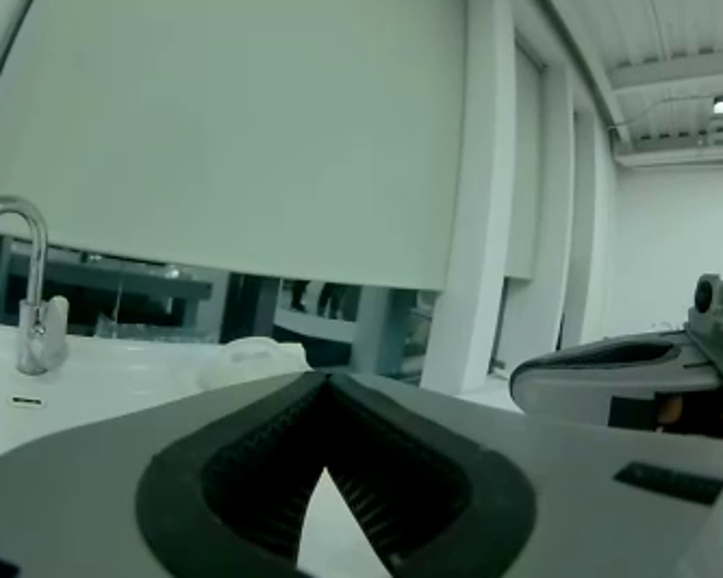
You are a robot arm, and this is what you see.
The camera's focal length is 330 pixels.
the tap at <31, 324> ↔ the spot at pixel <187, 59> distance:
0.652 m
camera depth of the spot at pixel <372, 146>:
0.996 m
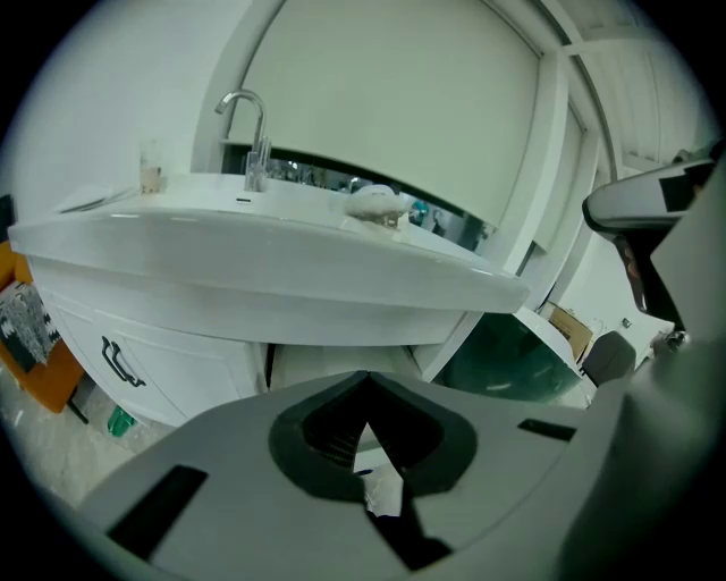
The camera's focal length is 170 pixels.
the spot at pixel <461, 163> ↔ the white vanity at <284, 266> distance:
1.004 m
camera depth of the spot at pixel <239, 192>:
0.372 m
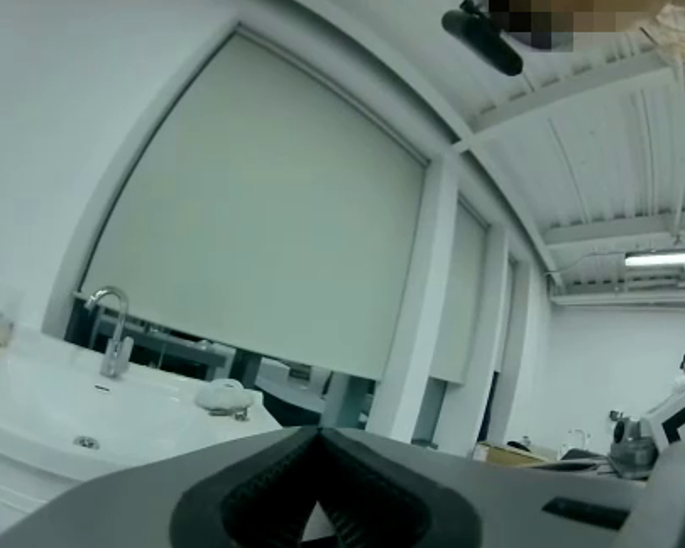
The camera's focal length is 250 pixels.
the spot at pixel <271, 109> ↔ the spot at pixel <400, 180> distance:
0.907 m
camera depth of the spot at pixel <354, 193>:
1.422 m
